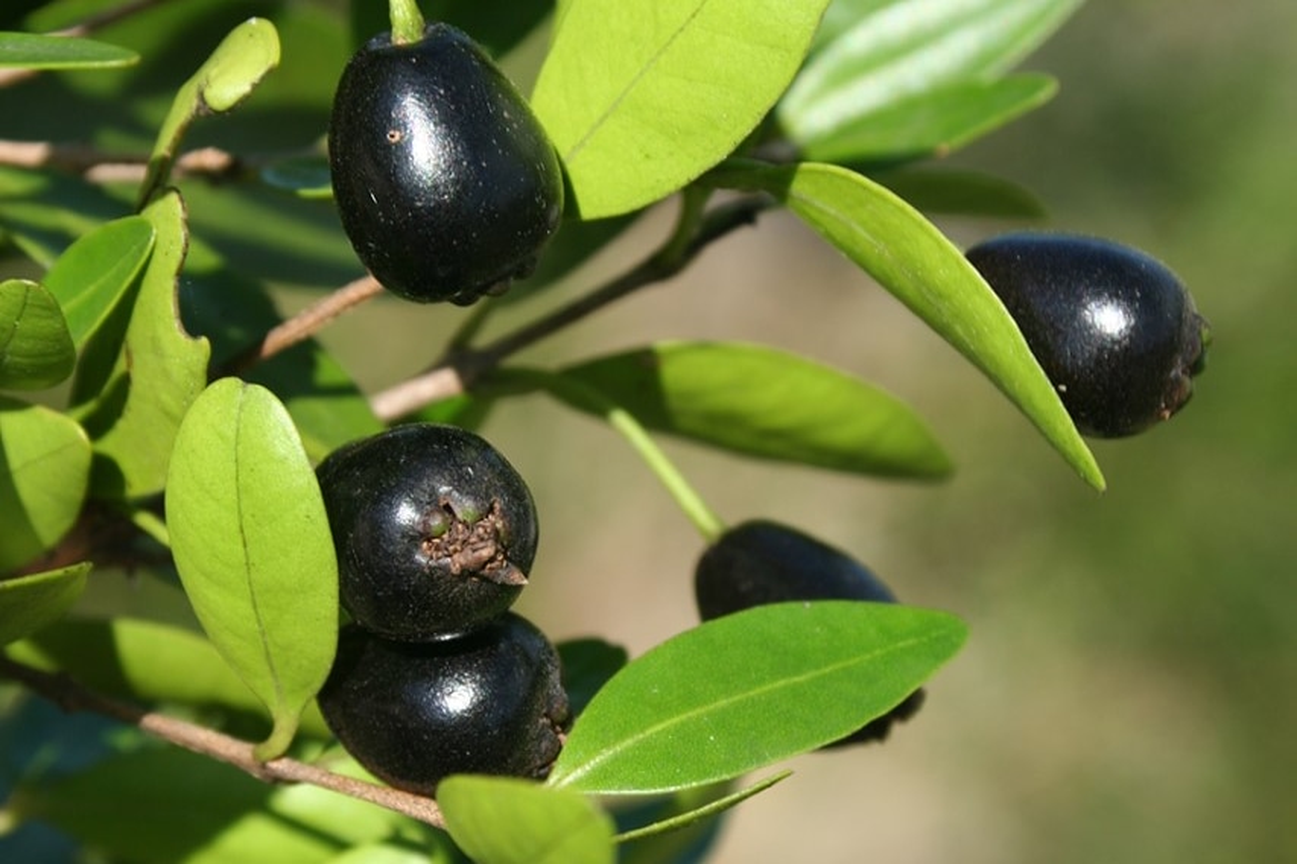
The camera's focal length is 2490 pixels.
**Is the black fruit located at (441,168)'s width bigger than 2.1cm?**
no

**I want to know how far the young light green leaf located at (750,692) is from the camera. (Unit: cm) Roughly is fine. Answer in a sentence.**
Relative to the camera, the young light green leaf located at (750,692) sits at a depth of 12cm.

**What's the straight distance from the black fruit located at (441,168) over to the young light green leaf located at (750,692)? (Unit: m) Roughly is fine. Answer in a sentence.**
As the crow flies, the black fruit located at (441,168) to the young light green leaf located at (750,692) is 0.03m.

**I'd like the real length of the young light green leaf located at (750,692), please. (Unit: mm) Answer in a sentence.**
Physically, the young light green leaf located at (750,692) is about 21mm in length.

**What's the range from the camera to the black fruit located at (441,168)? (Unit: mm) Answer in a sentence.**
The distance from the camera to the black fruit located at (441,168) is 115mm.

